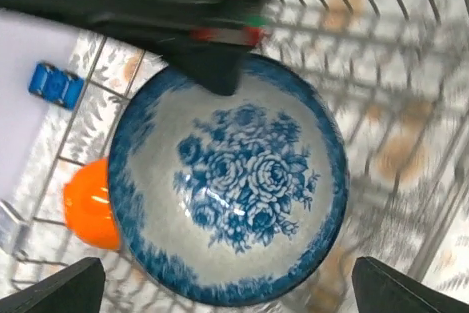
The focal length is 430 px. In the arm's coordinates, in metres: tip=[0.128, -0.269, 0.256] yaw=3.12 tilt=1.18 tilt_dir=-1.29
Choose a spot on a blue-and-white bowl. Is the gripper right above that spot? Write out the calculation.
Blue-and-white bowl: at (230, 176)
Where the gripper would land: (308, 268)
Gap right in the image ≈ -0.051 m
Gap up in the image ≈ 0.053 m
Image right, in the arm's axes = (cos(yaw), sin(yaw)) = (cos(3.12), sin(3.12)) = (-1.000, 0.022)
Image up, in the arm's axes = (-sin(yaw), cos(yaw)) = (-0.022, -1.000)
Move = gap right × image right + gap up × image up = -0.051 × (-1.000, 0.022) + 0.053 × (-0.022, -1.000) = (0.050, -0.054) m
Goal = tip + move = (0.128, -0.269) + (0.050, -0.054) = (0.178, -0.323) m
Length of the move = √(0.050² + (-0.054)²) = 0.074 m
Lined up (within 0.02 m)? 0.074 ≥ 0.02, so no
